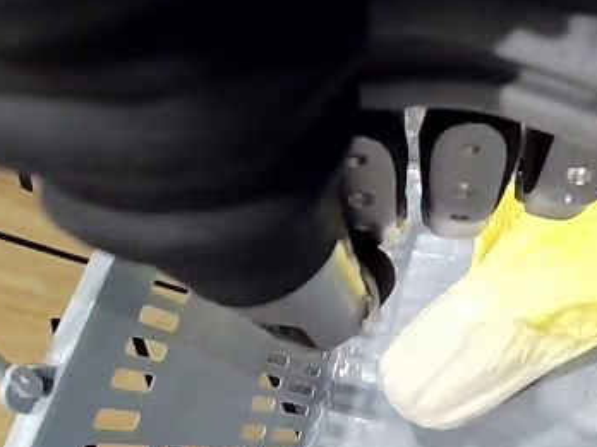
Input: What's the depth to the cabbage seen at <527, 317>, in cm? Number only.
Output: 25.7
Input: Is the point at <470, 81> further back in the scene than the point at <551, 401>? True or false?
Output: false
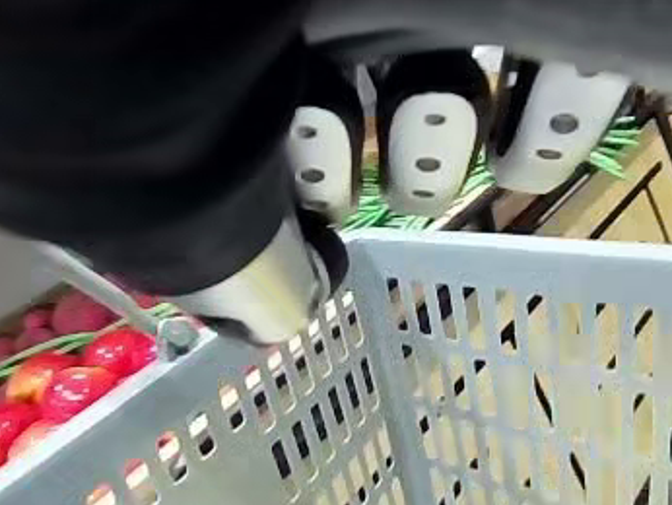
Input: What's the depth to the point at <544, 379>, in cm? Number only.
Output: 26.8
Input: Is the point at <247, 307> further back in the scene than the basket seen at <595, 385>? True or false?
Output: false
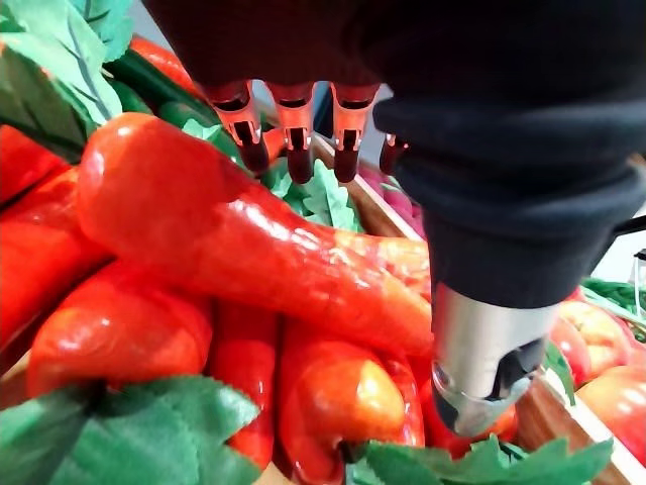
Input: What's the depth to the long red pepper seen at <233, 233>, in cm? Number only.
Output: 10.8
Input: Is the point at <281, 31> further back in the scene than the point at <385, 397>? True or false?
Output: false
